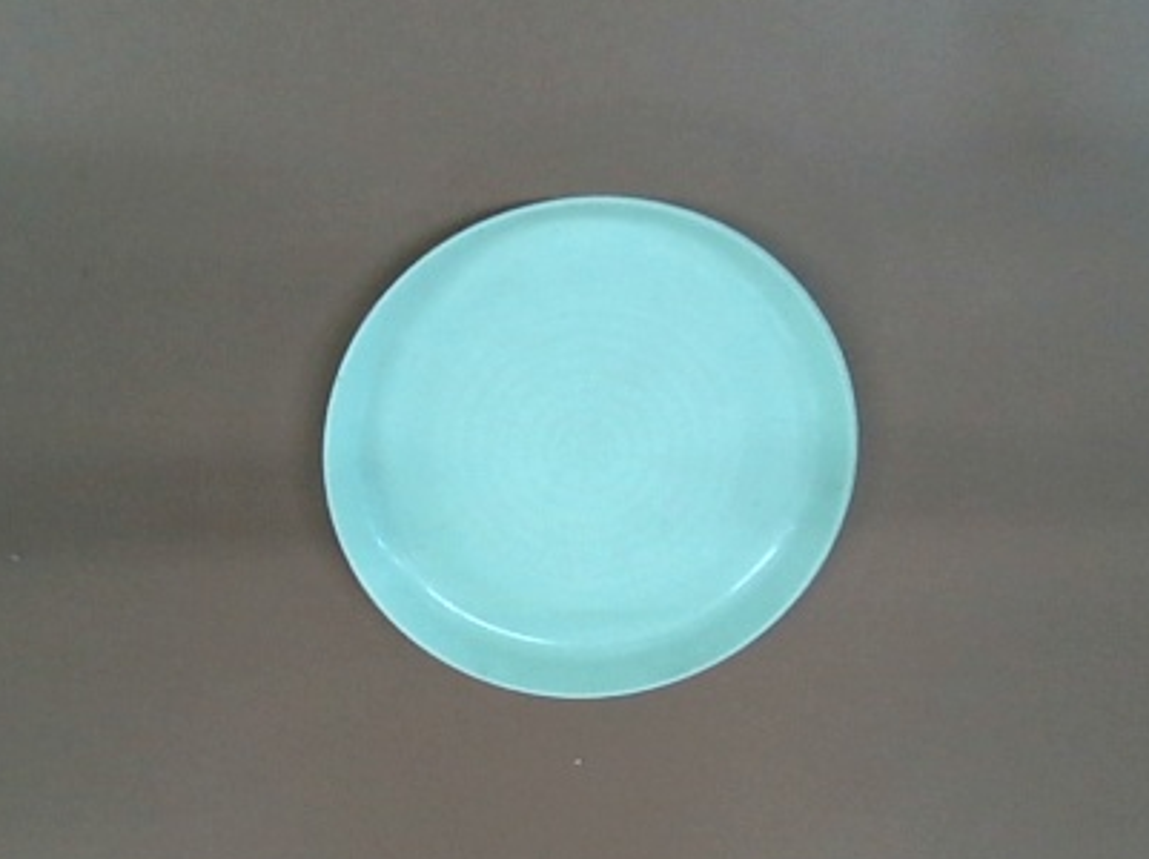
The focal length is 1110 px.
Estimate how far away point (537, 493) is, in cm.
40.6
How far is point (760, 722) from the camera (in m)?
0.45
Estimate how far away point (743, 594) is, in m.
0.42
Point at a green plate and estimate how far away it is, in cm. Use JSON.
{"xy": [594, 428], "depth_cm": 39.7}
